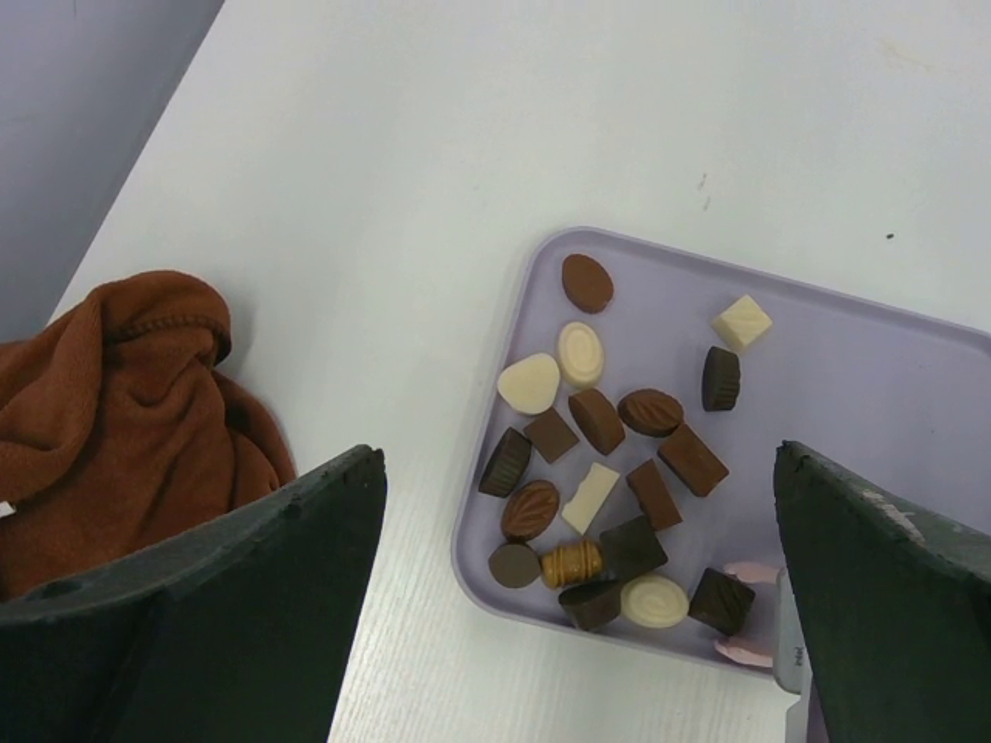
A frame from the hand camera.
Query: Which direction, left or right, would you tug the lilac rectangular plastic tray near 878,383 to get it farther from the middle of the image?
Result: right
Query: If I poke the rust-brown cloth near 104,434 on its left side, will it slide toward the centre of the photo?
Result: yes
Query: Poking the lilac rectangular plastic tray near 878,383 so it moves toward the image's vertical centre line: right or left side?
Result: right
